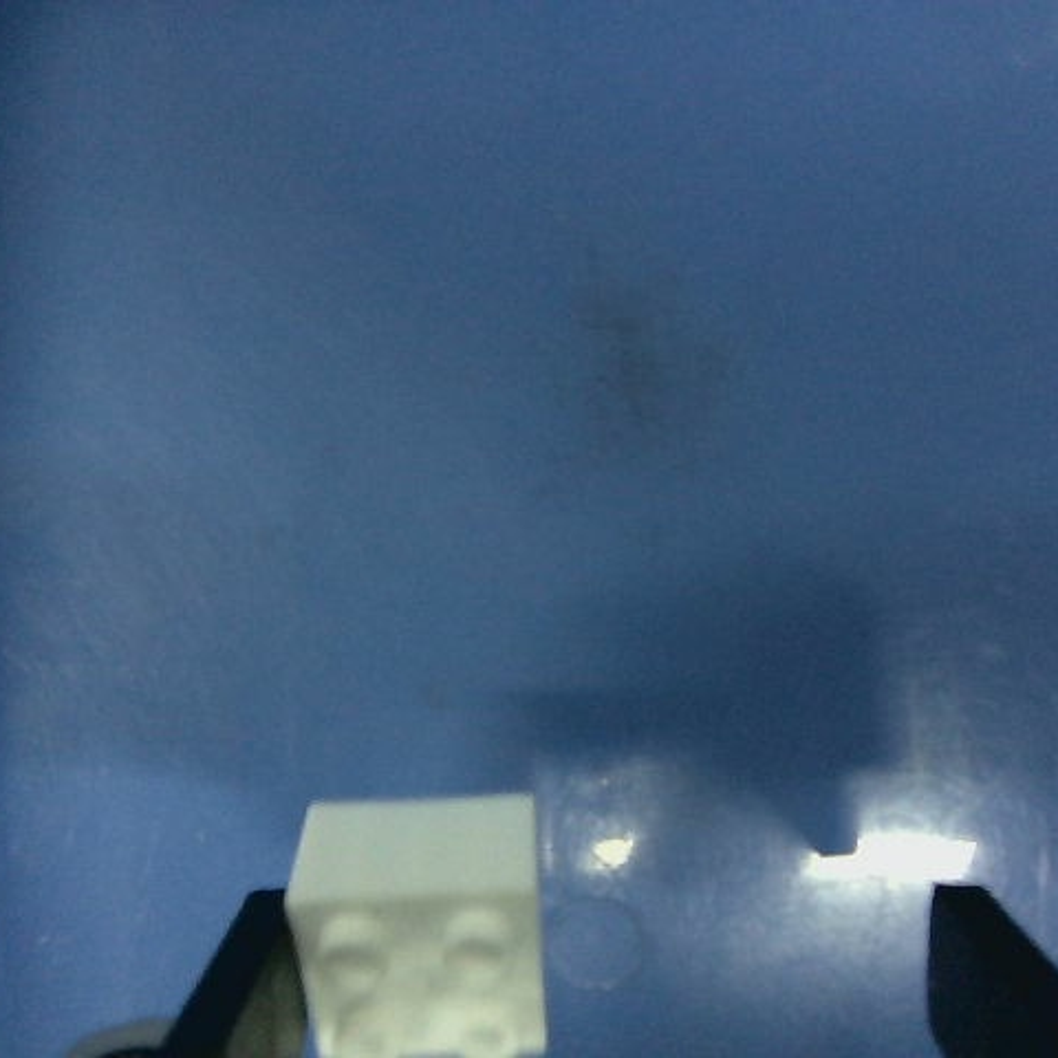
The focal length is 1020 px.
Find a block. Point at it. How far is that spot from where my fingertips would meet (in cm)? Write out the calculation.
Where the fingertips would meet: at (620, 899), depth ≈ 16.0 cm
Block: at (411, 893), depth ≈ 13.2 cm
Ahead = object depth − fingertip depth = 13.2 − 16.0 = -2.8 cm
Right of the fingertips ≈ -2.9 cm
Down from the fingertips ≈ -1.1 cm
Distance = √(ahead² + right² + down²) = √((-2.8)² + (-2.9)² + (-1.1)²) = 4.2 cm
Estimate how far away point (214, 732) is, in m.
0.169
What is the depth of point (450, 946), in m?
0.133
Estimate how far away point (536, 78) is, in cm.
15.9
